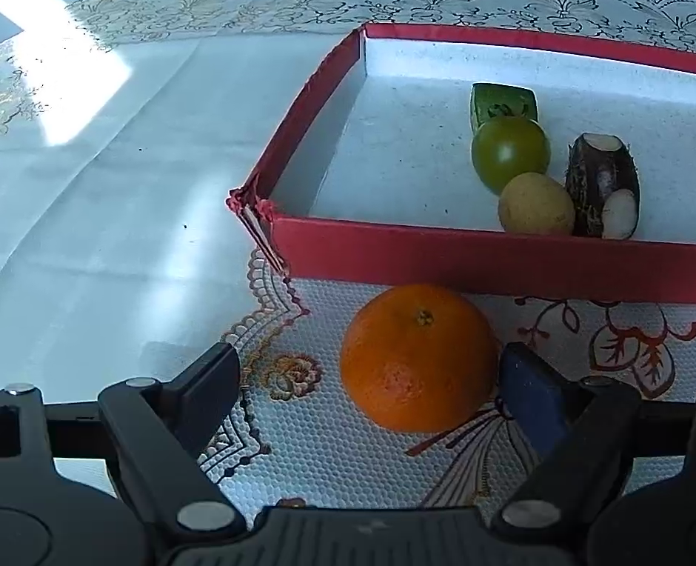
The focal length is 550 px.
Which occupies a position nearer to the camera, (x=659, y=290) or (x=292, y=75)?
(x=659, y=290)

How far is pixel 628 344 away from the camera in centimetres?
16.9

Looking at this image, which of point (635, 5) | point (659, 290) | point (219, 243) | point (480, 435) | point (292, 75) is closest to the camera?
point (480, 435)

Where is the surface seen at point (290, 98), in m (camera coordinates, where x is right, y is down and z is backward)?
(-0.034, -0.106, -0.308)

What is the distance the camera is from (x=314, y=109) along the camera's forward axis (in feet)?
0.812

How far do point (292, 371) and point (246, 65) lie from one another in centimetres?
25.5

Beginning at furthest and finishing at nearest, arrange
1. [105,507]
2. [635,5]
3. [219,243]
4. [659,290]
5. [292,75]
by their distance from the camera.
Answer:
[635,5]
[292,75]
[219,243]
[659,290]
[105,507]

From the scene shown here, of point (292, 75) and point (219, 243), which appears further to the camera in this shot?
point (292, 75)

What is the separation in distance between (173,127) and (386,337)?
0.689 ft

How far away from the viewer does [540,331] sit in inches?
6.99

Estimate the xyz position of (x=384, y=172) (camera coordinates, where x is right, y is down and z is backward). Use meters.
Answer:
(0.016, -0.049, -0.247)

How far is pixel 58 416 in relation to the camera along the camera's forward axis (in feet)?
0.292

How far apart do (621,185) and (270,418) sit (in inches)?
5.54

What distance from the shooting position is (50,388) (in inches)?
6.54

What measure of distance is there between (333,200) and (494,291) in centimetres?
8.3

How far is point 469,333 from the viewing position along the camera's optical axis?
0.143m

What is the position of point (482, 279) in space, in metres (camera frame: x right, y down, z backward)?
(0.045, -0.001, -0.182)

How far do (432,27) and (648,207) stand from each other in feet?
0.544

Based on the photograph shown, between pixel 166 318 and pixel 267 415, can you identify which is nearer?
pixel 267 415

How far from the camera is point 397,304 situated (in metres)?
0.148

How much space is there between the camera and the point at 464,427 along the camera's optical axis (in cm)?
15.4

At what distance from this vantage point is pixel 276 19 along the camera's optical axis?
1.413 ft

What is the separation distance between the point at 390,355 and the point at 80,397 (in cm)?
10.3
